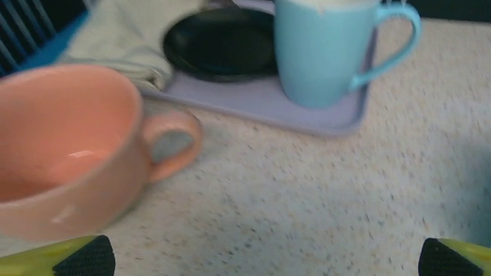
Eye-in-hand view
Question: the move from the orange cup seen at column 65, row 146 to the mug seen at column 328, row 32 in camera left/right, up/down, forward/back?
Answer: right 0.191 metres; up 0.083 metres; back 0.000 metres

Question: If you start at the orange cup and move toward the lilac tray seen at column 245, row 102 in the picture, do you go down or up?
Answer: up

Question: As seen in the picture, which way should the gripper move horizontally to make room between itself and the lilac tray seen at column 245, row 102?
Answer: right

